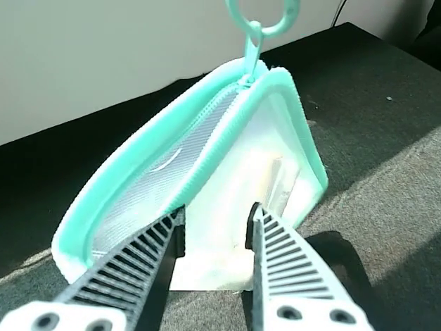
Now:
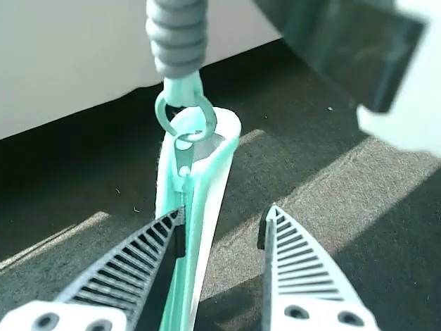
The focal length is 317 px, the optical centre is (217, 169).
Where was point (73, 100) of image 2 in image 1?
[114, 90]
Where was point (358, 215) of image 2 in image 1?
[431, 214]
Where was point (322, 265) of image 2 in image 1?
on the gripper
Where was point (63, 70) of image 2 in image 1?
[105, 58]
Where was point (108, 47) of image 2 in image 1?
[150, 34]
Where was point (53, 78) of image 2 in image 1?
[94, 66]
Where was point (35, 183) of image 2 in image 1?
[75, 173]
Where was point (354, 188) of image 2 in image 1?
[423, 183]
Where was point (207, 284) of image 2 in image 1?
hidden
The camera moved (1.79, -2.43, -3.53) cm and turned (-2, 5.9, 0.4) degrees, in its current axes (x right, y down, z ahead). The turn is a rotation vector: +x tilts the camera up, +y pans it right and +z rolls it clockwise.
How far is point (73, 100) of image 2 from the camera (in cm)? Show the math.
In image 1: (114, 90)
Lens distortion: small
Without the rotation = (114, 90) rotated by (2, -5.9, -0.4) degrees = (75, 76)
Parallax in y = 76 - 100 = -24 px
Pixels from centre = 76 - 169 = -93 px
Depth = (focal length × move down - pixels from centre × move ahead) / parallax = (317 × (-2.43) - (-93) × (-3.53)) / (-24) = (-770.31 - 328.29) / (-24) = -1098.6 / (-24) = 45.8 cm
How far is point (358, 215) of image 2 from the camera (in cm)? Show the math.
In image 1: (431, 214)
Lens distortion: small
Without the rotation = (431, 214) rotated by (2, -5.9, -0.4) degrees = (386, 199)
Parallax in x = 386 - 358 = 28 px
Pixels from centre = 386 - 217 = 169 px
Depth = (focal length × move right - pixels from centre × move ahead) / parallax = (317 × 1.79 - 169 × (-3.53)) / 28 = (567.43 - (-596.57)) / 28 = 1164 / 28 = 41.6 cm
